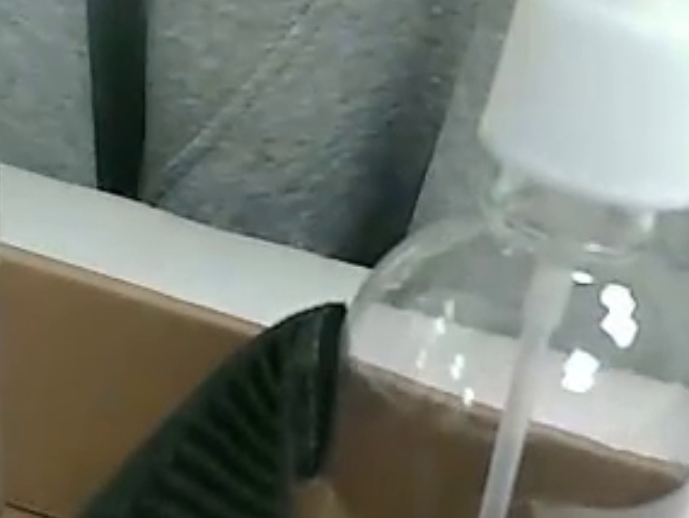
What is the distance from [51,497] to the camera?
0.201 meters

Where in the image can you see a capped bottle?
(549, 439)

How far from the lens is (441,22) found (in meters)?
0.285

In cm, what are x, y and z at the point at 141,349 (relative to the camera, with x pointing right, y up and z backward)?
(-3.2, -1.4, -18.4)

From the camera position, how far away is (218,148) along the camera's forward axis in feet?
1.113

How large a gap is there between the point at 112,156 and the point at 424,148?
11.9 cm

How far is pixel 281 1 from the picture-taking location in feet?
1.011

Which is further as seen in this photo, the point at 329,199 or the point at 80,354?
the point at 329,199

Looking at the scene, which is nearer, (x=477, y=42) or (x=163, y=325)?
(x=163, y=325)

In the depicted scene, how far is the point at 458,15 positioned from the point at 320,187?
71 millimetres

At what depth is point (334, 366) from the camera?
128 mm

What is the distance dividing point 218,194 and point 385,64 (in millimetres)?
74

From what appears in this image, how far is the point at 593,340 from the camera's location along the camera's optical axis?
0.382ft

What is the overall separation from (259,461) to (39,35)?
0.266 metres

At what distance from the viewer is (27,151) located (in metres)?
0.355

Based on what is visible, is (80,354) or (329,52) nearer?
(80,354)

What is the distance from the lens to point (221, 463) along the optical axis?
106mm

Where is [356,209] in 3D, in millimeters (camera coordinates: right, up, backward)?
(4, 15, -323)
